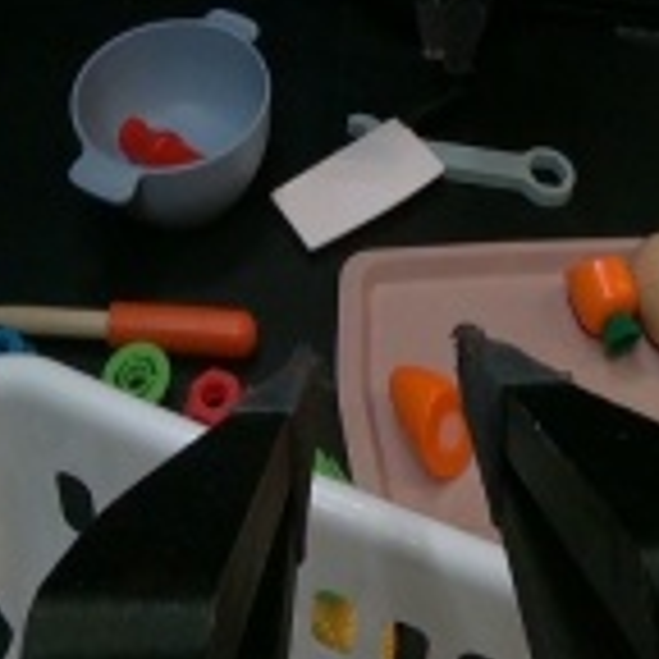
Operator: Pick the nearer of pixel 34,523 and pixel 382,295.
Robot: Pixel 34,523.
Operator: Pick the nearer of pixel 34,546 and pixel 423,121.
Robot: Pixel 34,546.
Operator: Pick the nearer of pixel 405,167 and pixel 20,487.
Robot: Pixel 20,487.
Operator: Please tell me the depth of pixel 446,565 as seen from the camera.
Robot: 23.0 cm.
